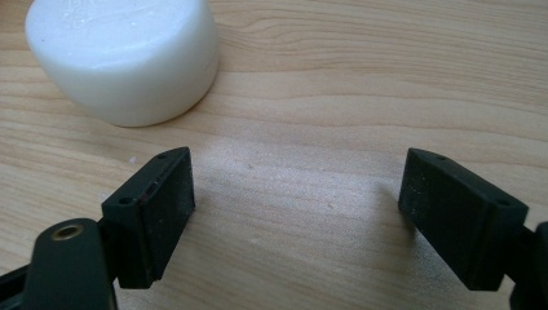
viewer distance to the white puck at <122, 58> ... 90 millimetres
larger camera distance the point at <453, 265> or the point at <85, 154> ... the point at <85, 154>
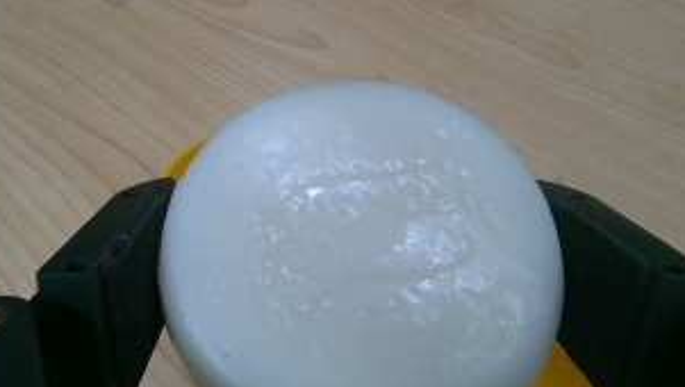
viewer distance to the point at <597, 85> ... 215 millimetres
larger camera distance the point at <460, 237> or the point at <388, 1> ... the point at <388, 1>
